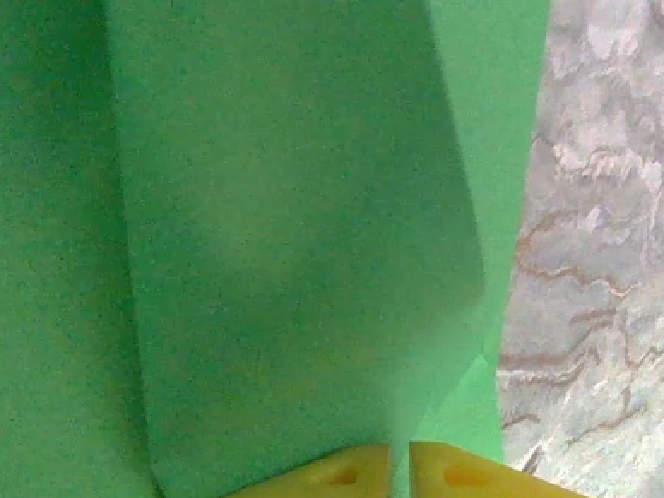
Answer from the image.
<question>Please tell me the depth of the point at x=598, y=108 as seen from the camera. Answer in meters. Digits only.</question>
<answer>0.118</answer>
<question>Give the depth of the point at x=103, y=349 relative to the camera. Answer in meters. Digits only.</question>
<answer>0.062</answer>
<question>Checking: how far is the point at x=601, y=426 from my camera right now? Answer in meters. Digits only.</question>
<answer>0.158</answer>
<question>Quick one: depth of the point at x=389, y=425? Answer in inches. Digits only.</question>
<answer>3.6</answer>
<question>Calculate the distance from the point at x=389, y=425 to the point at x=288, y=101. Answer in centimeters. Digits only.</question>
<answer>4.8</answer>
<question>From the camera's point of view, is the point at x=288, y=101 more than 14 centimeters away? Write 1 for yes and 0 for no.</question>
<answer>0</answer>
